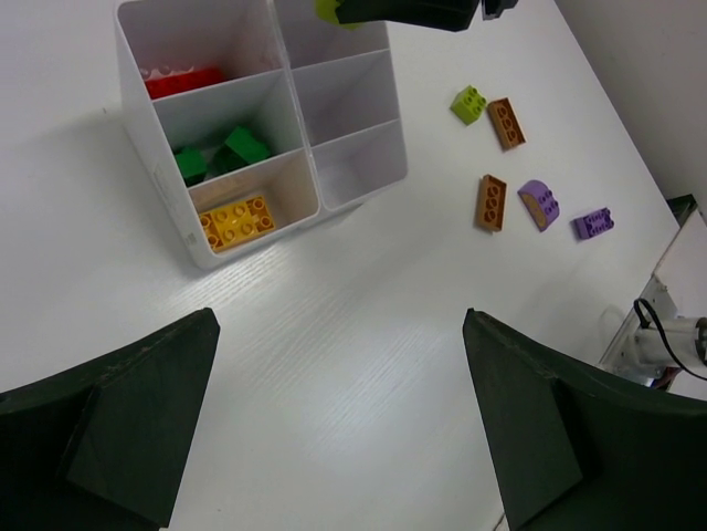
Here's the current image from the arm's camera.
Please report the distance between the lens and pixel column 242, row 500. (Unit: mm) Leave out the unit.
345
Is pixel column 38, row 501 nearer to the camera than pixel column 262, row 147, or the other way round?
pixel column 38, row 501
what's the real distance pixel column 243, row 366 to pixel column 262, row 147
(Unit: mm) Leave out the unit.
181
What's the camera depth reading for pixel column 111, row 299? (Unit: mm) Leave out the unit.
326
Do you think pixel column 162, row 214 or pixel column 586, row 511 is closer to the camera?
pixel column 586, row 511
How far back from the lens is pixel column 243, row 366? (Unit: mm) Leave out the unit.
363
